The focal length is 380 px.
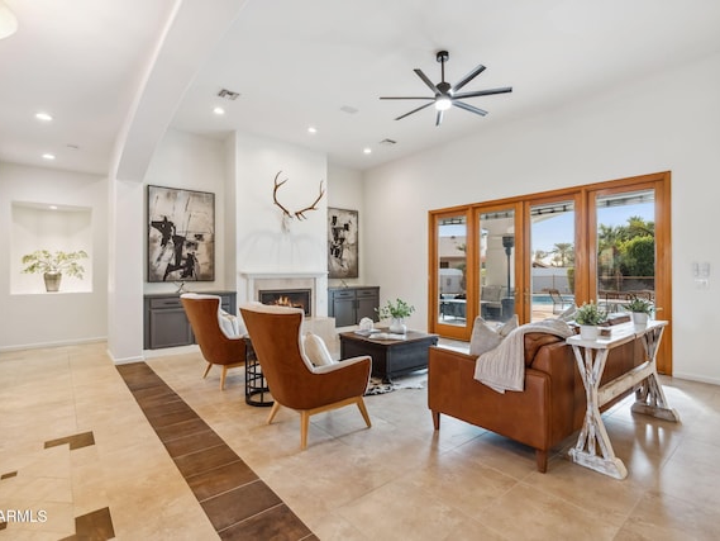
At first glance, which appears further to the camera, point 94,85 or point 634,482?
point 94,85

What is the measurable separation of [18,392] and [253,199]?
3.92 m

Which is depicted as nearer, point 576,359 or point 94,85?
point 576,359

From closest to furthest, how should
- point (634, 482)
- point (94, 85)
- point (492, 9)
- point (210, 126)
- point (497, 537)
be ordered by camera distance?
point (497, 537)
point (634, 482)
point (492, 9)
point (94, 85)
point (210, 126)

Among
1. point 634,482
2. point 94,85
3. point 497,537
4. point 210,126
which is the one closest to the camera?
point 497,537

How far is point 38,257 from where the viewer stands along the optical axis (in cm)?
683

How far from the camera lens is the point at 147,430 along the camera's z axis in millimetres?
3095

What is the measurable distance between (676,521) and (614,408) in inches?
67.0

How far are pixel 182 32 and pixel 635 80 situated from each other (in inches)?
201

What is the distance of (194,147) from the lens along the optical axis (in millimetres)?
6411

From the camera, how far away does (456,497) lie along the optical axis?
2138 millimetres

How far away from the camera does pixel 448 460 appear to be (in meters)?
2.55

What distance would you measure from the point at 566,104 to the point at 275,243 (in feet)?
16.3

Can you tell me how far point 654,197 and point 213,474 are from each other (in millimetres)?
5539

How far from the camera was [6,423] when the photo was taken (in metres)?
3.25

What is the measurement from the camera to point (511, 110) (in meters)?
5.52

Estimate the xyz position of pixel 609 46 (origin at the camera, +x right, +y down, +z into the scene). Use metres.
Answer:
(2.59, -2.33, 3.94)

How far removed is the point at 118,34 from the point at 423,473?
13.8 feet

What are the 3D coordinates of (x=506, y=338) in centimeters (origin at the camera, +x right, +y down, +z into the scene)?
(96, 45, 249)

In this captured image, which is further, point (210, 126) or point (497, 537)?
point (210, 126)

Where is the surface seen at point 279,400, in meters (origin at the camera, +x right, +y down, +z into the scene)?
(-0.62, 1.00, 2.92)

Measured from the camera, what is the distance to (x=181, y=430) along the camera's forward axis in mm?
3090

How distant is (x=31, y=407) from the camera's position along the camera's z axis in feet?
12.0
